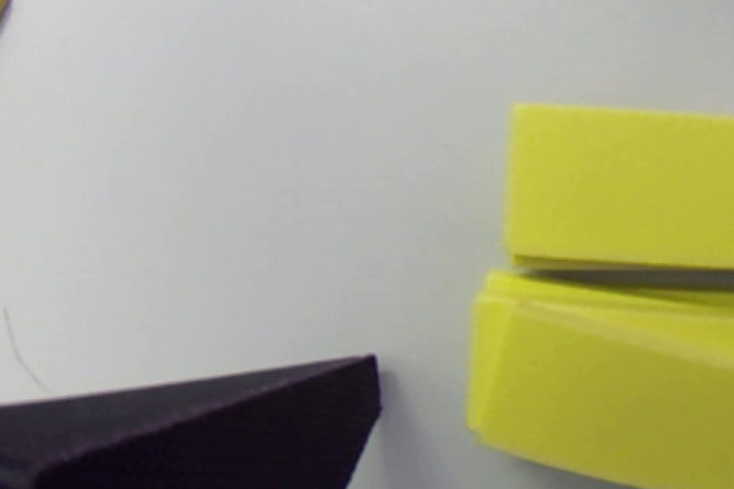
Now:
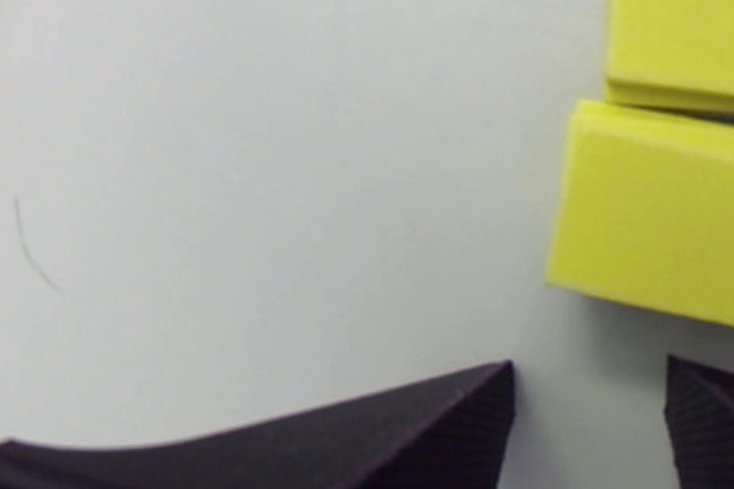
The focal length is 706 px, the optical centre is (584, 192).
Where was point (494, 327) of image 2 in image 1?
[420, 439]
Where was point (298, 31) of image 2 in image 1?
[236, 174]
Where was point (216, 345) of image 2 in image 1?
hidden
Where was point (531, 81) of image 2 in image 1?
[449, 227]
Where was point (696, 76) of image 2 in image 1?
[590, 243]
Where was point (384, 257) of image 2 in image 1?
hidden
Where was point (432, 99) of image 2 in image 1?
[359, 243]
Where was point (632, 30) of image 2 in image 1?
[527, 198]
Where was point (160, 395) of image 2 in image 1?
out of view
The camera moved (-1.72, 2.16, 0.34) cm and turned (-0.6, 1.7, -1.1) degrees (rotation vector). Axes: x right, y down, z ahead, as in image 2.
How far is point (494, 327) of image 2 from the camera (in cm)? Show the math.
In image 1: (420, 439)
Lens distortion: too large to triangulate
Estimated depth ≈ 11.3 cm
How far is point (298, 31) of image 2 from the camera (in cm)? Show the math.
In image 1: (236, 174)
Lens distortion: too large to triangulate
Estimated depth ≈ 11.0 cm
